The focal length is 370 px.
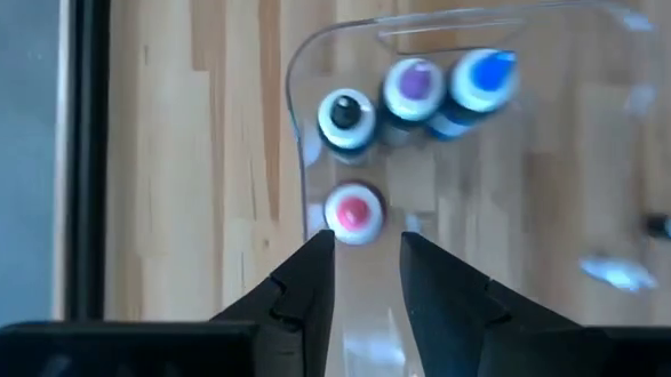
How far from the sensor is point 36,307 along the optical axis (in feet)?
0.959

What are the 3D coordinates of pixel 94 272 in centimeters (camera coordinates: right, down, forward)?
(-18.5, 6.5, 28.4)

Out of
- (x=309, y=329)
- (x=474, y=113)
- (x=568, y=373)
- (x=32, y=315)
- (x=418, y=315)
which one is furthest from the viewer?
(x=32, y=315)

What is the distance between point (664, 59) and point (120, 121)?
41.3 centimetres

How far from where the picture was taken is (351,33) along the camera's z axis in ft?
0.926

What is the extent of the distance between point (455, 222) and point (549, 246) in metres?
0.069

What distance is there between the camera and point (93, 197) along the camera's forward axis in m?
0.284

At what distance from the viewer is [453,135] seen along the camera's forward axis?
0.805ft

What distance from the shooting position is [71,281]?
0.275 metres

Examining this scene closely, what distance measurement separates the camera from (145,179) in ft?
0.957

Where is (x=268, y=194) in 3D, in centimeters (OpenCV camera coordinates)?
(-5.1, 0.5, 28.3)

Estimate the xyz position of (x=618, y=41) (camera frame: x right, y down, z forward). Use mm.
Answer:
(207, -107, 264)

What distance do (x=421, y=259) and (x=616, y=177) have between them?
25.4 cm

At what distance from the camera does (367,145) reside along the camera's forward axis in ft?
0.655

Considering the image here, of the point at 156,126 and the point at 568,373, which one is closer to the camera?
the point at 568,373

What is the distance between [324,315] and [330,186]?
202 mm

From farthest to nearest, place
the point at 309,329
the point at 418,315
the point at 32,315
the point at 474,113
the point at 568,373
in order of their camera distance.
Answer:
the point at 32,315 > the point at 474,113 > the point at 418,315 > the point at 309,329 > the point at 568,373

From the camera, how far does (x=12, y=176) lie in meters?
0.300

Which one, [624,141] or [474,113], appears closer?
[474,113]

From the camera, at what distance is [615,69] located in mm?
264

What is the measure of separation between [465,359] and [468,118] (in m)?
0.148

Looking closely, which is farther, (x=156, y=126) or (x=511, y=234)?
(x=156, y=126)

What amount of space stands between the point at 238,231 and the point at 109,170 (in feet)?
0.382
